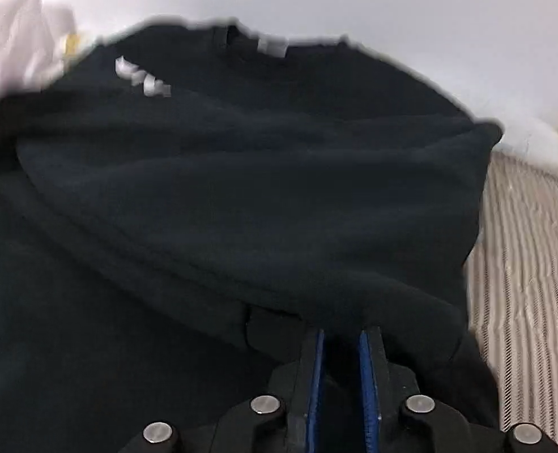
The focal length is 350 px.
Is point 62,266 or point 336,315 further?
point 62,266

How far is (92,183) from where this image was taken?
193 mm

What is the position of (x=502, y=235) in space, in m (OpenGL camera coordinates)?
(0.154, -0.004, -0.209)

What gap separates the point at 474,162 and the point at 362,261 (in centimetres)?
13.4

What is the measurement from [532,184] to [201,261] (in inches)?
11.46

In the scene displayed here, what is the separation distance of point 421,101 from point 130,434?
0.345m

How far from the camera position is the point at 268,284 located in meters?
0.138

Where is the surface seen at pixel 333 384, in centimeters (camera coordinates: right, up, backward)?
(2.0, -6.2, -12.7)

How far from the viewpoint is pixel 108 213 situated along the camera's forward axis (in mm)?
175

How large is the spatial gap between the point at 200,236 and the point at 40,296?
96 mm

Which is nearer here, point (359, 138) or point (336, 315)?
point (336, 315)

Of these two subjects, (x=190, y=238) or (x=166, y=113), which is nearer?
(x=190, y=238)

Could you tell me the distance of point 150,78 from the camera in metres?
0.341

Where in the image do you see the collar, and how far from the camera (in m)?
(272, 43), 0.385 m

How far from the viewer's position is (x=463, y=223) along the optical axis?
0.580ft

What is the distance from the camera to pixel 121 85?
329 millimetres

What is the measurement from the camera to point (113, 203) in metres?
0.179

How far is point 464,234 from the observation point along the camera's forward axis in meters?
0.176
